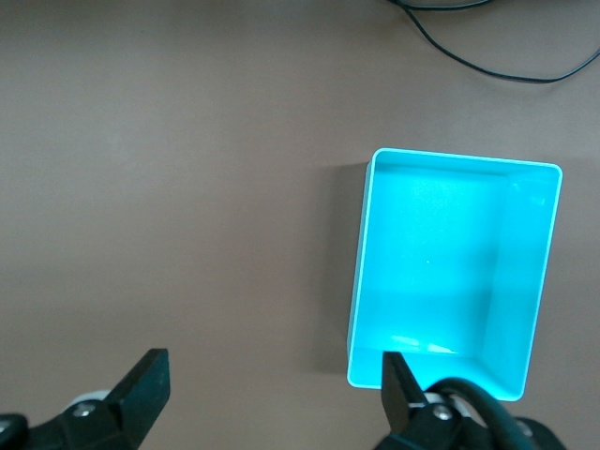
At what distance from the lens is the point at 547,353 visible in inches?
22.91

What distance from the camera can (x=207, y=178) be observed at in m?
0.553

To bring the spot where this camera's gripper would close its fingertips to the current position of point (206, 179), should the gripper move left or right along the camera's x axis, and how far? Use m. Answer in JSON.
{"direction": "left", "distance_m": 0.135}

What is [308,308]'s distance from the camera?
0.577 meters

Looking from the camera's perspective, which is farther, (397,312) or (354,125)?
(397,312)

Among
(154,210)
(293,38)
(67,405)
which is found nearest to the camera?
(293,38)

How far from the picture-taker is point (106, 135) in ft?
1.796

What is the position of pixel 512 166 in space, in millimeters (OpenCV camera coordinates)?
(272, -78, 466)

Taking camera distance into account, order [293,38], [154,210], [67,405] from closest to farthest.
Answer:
[293,38]
[154,210]
[67,405]

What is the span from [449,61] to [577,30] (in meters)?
0.186

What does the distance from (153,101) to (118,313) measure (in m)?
0.338

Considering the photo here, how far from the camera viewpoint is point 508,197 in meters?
0.547

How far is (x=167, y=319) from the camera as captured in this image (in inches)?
22.92

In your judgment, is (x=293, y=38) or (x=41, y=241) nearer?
(x=293, y=38)

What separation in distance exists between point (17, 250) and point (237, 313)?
364 mm

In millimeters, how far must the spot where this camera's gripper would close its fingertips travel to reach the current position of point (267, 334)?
437

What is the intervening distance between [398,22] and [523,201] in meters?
0.314

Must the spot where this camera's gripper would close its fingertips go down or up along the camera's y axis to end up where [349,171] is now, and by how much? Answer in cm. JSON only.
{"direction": "up", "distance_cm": 14.4}

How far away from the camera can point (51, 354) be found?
0.592 meters

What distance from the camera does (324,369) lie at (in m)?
0.590

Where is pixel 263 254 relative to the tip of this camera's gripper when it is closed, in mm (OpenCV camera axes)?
(-49, -16, 403)

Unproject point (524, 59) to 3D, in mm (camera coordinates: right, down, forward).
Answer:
(326, -245, 526)

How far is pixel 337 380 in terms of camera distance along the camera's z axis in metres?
0.591

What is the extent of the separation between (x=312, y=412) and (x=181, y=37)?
62.3 centimetres

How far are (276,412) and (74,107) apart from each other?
22.75 inches

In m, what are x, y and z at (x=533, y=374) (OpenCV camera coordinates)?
(0.378, 0.242, 0.587)

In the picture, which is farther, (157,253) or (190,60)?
(157,253)
